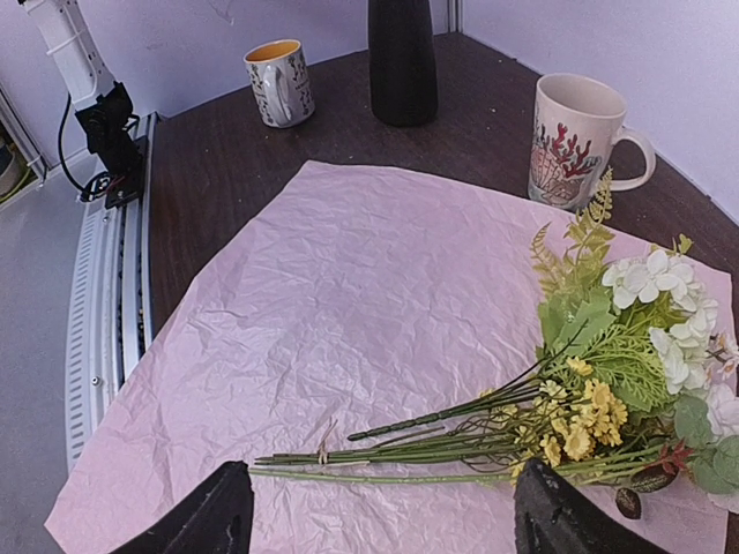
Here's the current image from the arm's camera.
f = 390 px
1. Compute the distance between the fingertips and the pink paper located at [373, 300].
Options: 0.265 m | 0.128 m
0.265 m
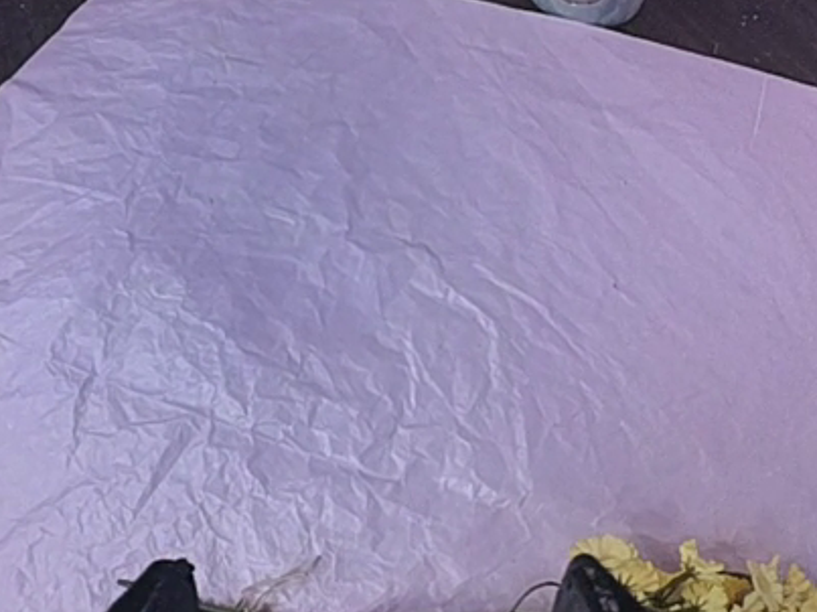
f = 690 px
2. Compute the distance between the fingertips and the pink paper located at [420, 290].
Options: 0.207 m | 1.221 m | 0.374 m | 0.676 m
0.207 m
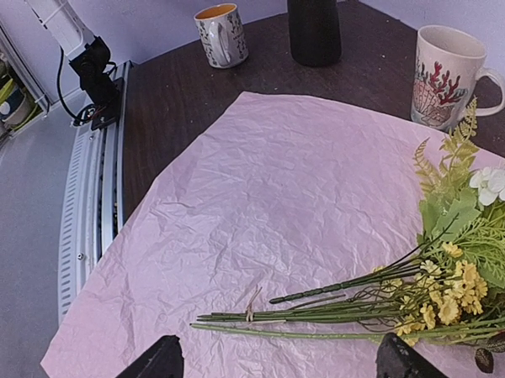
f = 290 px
3. Compute the distance between the fingertips and the pink paper located at [295, 196].
Options: 0.432 m | 0.248 m
0.248 m
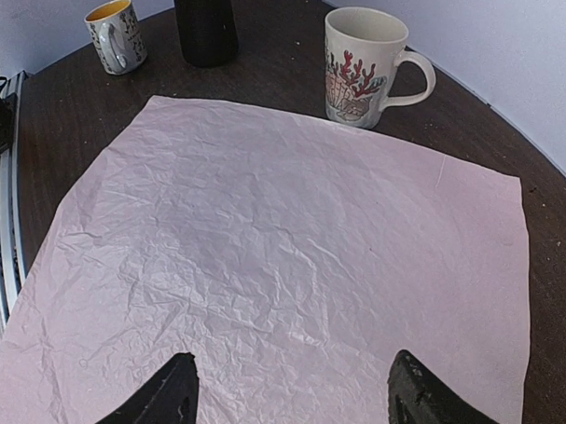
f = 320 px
4. Compute the distance between the fingertips and the pink paper located at [291, 249].
Options: 0.216 m | 0.138 m
0.216 m
